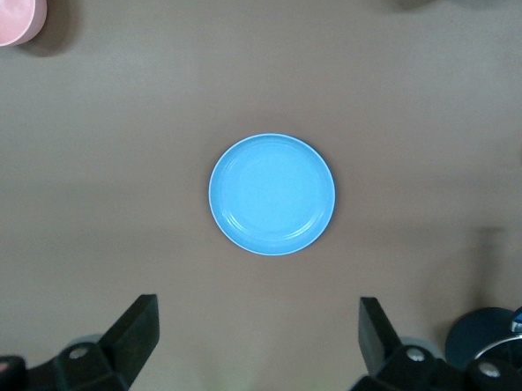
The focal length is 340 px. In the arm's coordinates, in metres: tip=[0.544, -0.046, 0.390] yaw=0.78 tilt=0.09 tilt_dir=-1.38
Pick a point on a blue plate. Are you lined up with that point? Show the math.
Blue plate: at (272, 194)
Going straight down, the gripper lands at: (287, 171)
Error right in the picture ~ -0.025 m
Error up in the picture ~ -0.038 m
Picture right, in the arm's axes = (cos(yaw), sin(yaw)) = (cos(0.78), sin(0.78)) = (0.711, 0.703)
Picture up, in the arm's axes = (-sin(yaw), cos(yaw)) = (-0.703, 0.711)
Move = error right * picture right + error up * picture up = -0.025 * (0.711, 0.703) + (-0.038) * (-0.703, 0.711) = (0.009, -0.045) m
Goal = tip + move = (0.544, -0.046) + (0.009, -0.045) = (0.553, -0.091) m
Distance to move = sqrt(0.009**2 + (-0.045)**2) = 0.046 m
Lined up (within 0.02 m)? 0.046 >= 0.02, so no
